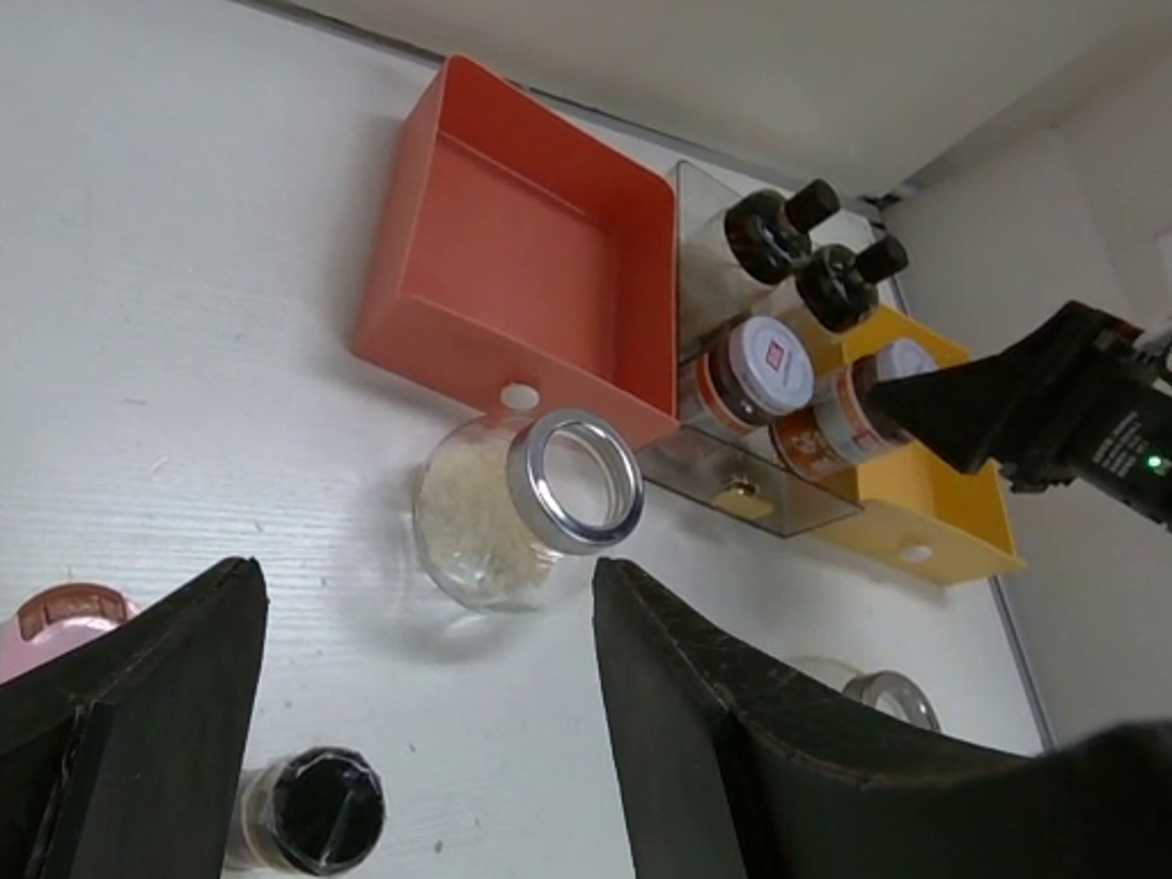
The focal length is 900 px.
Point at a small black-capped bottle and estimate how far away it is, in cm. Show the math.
Pixel: (308, 809)
Edges: (302, 874), (314, 748)
Size in the image = √((314 − 302)² + (874 − 748)²) = 127 px
Physical size ≈ 3.9 cm
Depth = focal length × physical size / size in the image = 900 × 3.9 / 127 = 27.6 cm
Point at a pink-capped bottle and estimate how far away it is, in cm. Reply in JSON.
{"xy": [47, 636], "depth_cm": 26.4}
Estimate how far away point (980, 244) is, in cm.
87.3
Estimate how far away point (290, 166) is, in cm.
51.7
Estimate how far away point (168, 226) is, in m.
0.461
